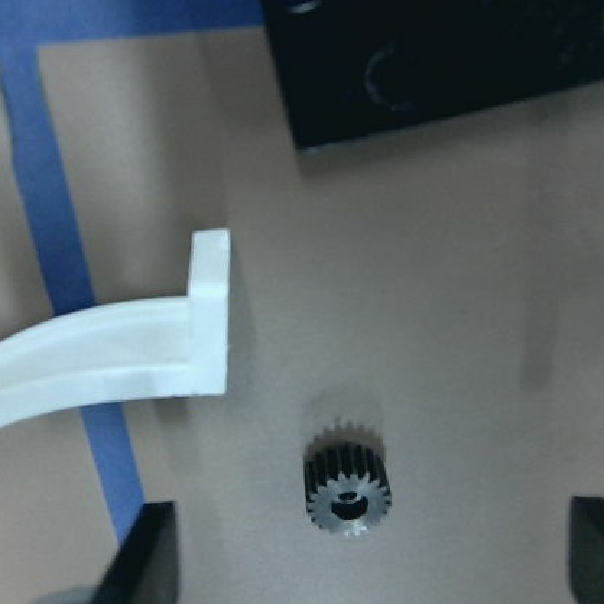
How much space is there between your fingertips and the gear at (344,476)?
1.1 cm
